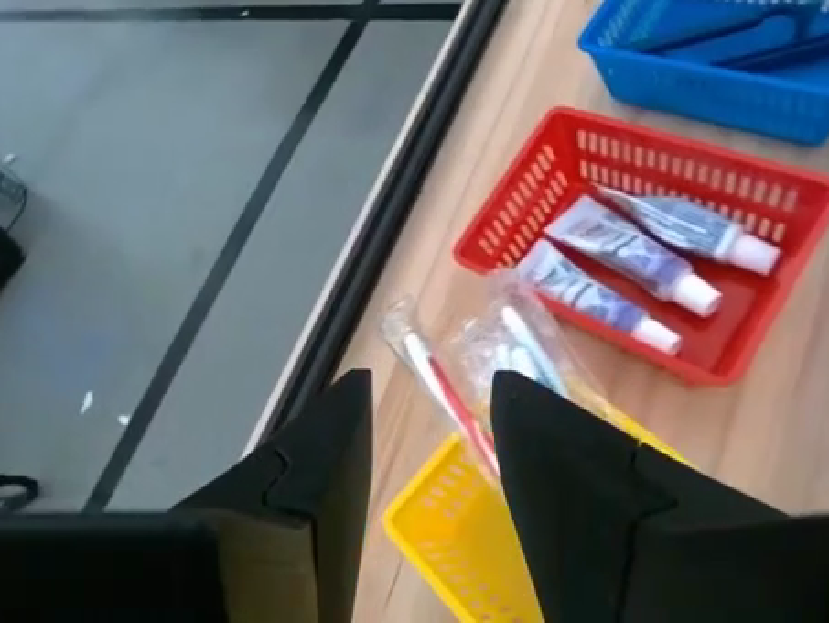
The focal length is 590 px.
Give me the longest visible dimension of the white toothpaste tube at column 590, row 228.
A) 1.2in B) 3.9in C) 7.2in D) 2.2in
B
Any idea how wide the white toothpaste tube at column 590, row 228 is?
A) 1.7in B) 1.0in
B
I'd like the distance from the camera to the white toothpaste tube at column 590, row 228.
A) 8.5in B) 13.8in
B
